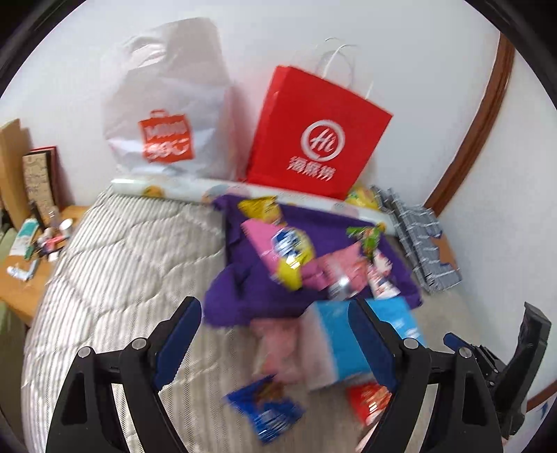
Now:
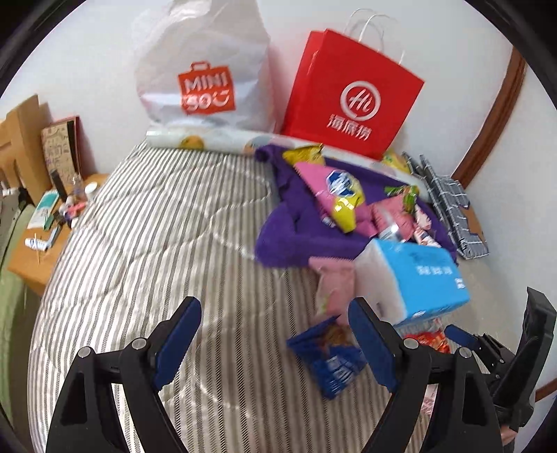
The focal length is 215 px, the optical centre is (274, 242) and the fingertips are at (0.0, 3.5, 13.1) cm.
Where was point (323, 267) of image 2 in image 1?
[265, 328]
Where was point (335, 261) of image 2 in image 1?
[277, 322]
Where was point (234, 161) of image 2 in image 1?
[193, 211]
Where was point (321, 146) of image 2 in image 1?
[276, 196]
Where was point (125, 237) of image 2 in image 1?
[92, 293]
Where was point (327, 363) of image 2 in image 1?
[261, 416]
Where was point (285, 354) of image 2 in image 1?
[226, 406]
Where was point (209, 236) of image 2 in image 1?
[163, 295]
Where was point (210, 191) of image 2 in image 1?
[166, 246]
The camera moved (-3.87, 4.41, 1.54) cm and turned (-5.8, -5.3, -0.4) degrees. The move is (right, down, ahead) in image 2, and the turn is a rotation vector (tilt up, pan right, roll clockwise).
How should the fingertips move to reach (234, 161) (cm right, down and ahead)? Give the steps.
In image 1: (193, 211)
Lens distortion: too large to triangulate
Estimated depth ≈ 32.9 cm
Right of the camera ≈ -6.6 cm
Down from the camera ≈ -13.1 cm
Offset = (right, down, depth) - fingertips = (-6.6, -13.1, 32.9) - (0.0, 3.5, 13.1) = (-6.6, -16.6, 19.8) cm
If I closed now, would that point be between the fingertips? no
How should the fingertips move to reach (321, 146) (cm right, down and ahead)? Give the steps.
In image 1: (276, 196)
Lens distortion: too large to triangulate
Estimated depth ≈ 29.1 cm
Right of the camera ≈ 7.0 cm
Down from the camera ≈ -14.2 cm
Offset = (right, down, depth) - fingertips = (7.0, -14.2, 29.1) - (0.0, 3.5, 13.1) = (7.0, -17.7, 16.0) cm
If I closed now, would that point be between the fingertips? no
